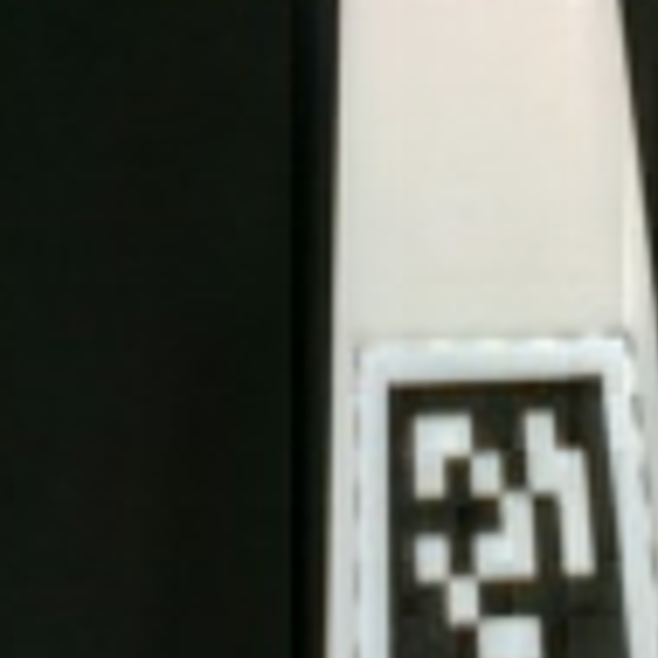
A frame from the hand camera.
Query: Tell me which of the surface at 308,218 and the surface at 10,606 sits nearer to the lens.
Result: the surface at 10,606
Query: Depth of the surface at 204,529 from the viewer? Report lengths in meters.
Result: 0.132 m
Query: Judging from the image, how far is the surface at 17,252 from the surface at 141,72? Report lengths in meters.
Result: 0.024 m
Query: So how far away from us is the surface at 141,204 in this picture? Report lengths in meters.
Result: 0.154 m
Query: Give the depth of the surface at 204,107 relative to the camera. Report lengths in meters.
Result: 0.161 m
